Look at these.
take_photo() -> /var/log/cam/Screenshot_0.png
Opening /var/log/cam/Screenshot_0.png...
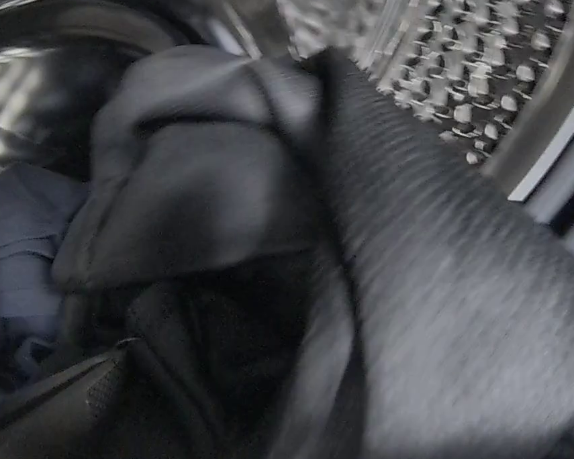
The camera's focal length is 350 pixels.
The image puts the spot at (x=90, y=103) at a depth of 26.7 centimetres.
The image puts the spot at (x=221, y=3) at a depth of 21.6 centimetres.
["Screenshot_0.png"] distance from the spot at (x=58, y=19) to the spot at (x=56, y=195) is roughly 12.3 centimetres
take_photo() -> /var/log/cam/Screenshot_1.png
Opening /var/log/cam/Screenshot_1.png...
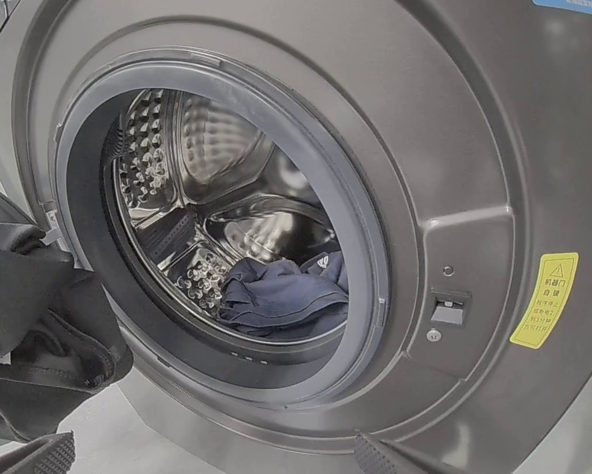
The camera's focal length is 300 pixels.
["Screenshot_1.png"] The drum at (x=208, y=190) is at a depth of 55.6 centimetres.
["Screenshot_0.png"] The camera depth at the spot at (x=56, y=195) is 16.4 centimetres.
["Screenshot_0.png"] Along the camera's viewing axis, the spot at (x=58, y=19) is 17.8 centimetres out.
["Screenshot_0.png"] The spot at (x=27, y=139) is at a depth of 25.4 centimetres.
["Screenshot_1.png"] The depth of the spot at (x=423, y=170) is 13.8 centimetres.
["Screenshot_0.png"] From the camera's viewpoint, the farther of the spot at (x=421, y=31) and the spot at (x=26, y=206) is the spot at (x=421, y=31).
